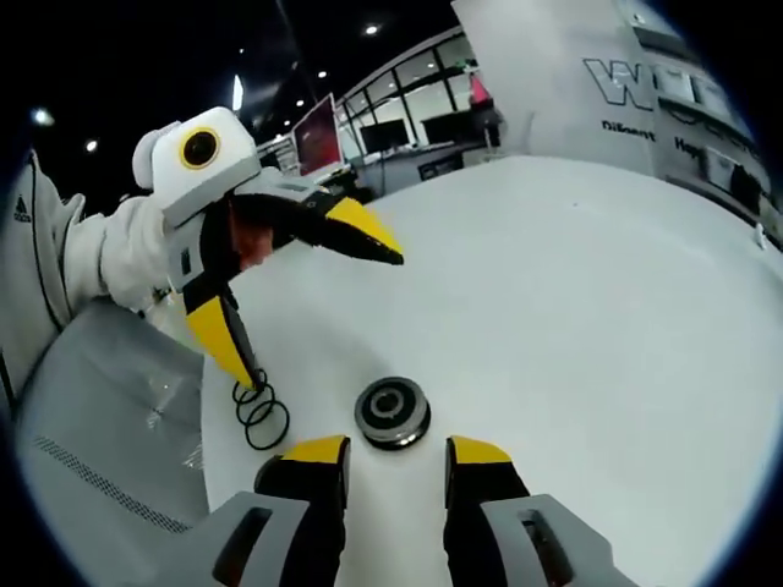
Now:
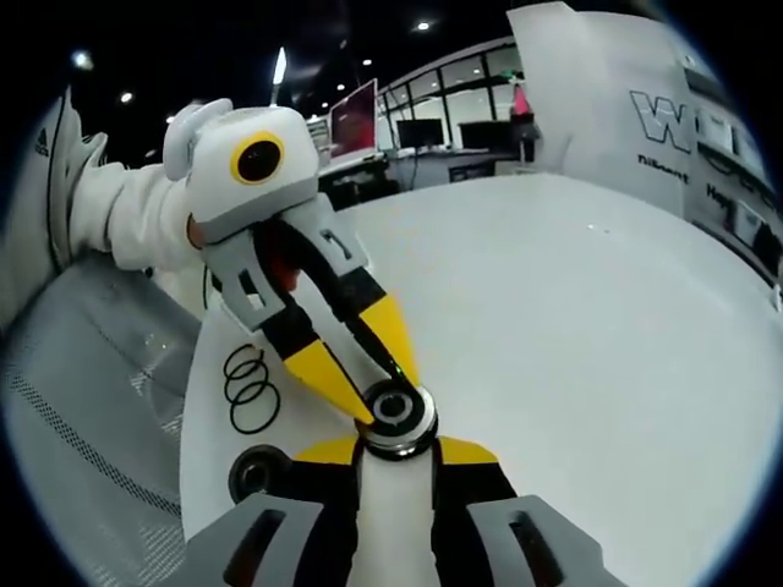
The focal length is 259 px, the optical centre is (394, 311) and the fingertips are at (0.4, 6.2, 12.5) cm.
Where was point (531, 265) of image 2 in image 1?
[506, 251]
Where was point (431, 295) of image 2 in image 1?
[411, 296]
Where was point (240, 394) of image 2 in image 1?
[251, 415]
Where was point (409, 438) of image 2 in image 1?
[404, 429]
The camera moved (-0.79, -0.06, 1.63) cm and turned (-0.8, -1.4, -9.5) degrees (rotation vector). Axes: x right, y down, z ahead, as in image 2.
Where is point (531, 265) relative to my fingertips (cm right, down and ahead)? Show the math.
In image 1: (506, 251)
Lens distortion: too large to triangulate
Depth ~ 24.5 cm
Right of the camera ~ 14.6 cm
Down from the camera ~ -4.9 cm
Offset = (right, down, depth) - fingertips = (14.6, -4.9, 24.5) - (0.4, 6.2, 12.5) = (14.2, -11.1, 12.0) cm
If I closed now, would that point be between the fingertips? no
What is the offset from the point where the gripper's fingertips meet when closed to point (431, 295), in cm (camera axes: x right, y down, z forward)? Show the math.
In image 1: (411, 296)
Lens distortion: small
With the camera's turn undone = (411, 296) rotated by (0.8, 1.4, 9.5) degrees = (420, 296)
Parallax in x = 420 - 431 = -11 px
Pixels from centre = 420 - 394 = 26 px
Depth = (focal length * move right - pixels from centre * move ahead) / parallax = (259 * (-0.79) - 26 * 1.63) / (-11) = (-204.61 - 42.38) / (-11) = -246.99 / (-11) = 22.5 cm
Right of the camera = (x - centre x) * depth / focal length = (431 - 394) * 22.5 / 259 = 3.2 cm
Down from the camera = (y - centre y) * depth / focal length = (295 - 311) * 22.5 / 259 = -1.4 cm
Offset = (right, down, depth) - fingertips = (3.2, -1.4, 22.5) - (0.4, 6.2, 12.5) = (2.8, -7.6, 10.0) cm
If I closed now, would that point be between the fingertips? no
